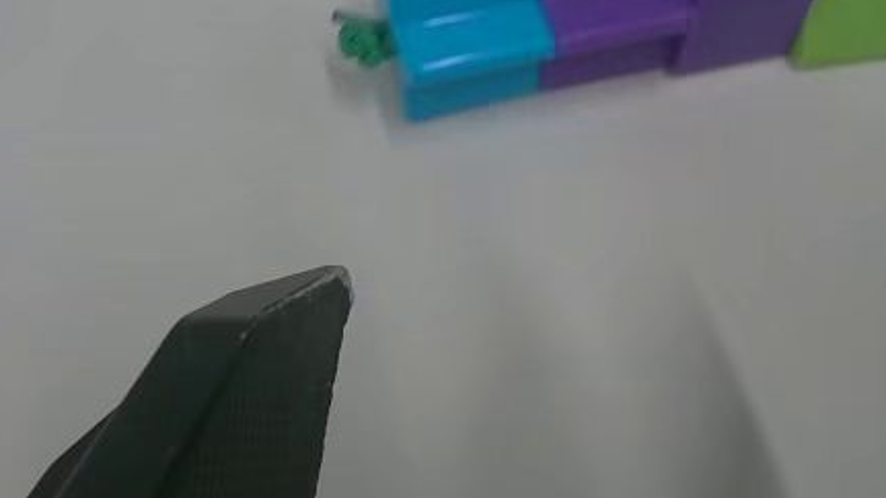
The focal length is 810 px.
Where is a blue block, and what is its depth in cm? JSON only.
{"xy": [434, 101], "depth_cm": 17.6}
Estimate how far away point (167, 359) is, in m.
0.068
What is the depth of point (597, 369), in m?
0.151
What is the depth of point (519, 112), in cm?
18.0
